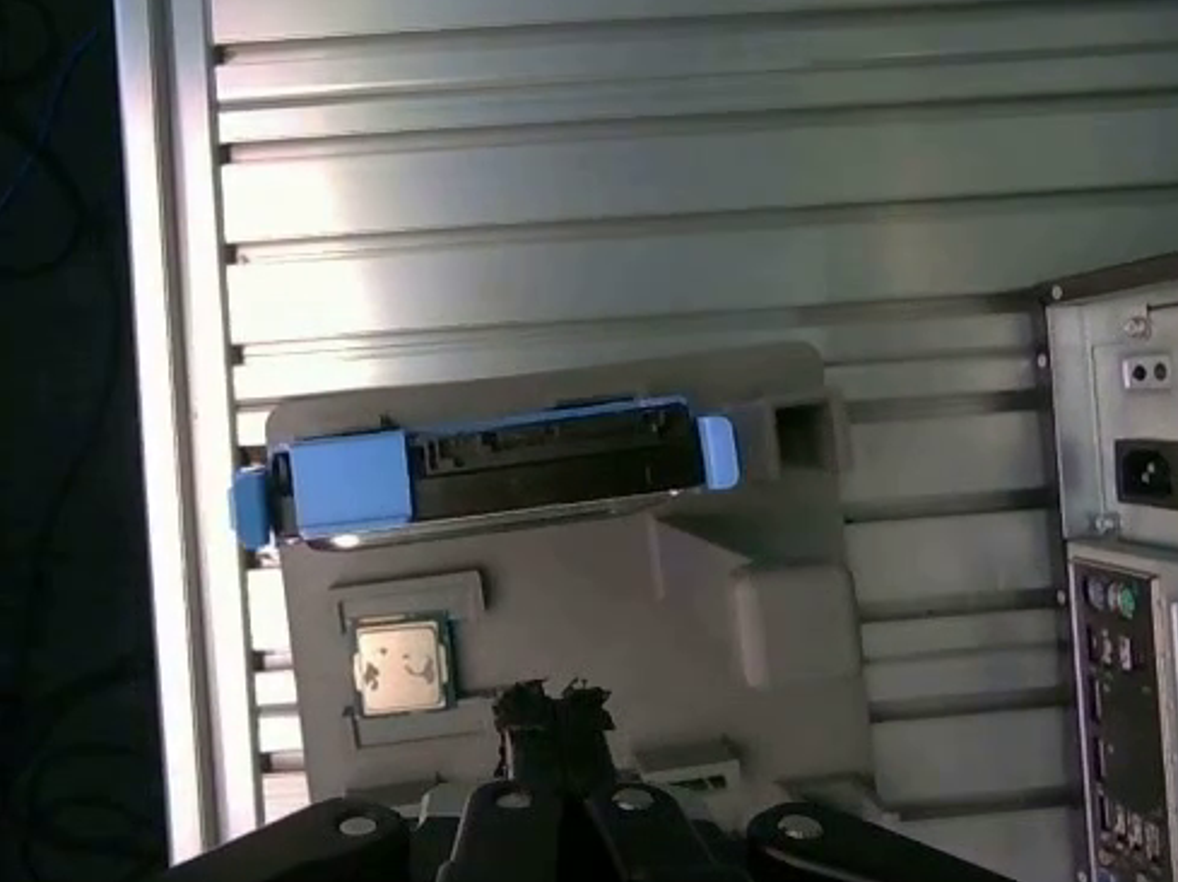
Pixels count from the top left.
From the image, the width of the small square chip is estimated at 36 millimetres.
Of the small square chip and the disk, the one sitting further away is the small square chip.
From the small square chip seen at (398, 663) to the disk seen at (502, 475) it is 159 millimetres.
The estimated distance from the computer case seen at (1152, 524) to the ribbed metal desk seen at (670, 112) is 233 millimetres.
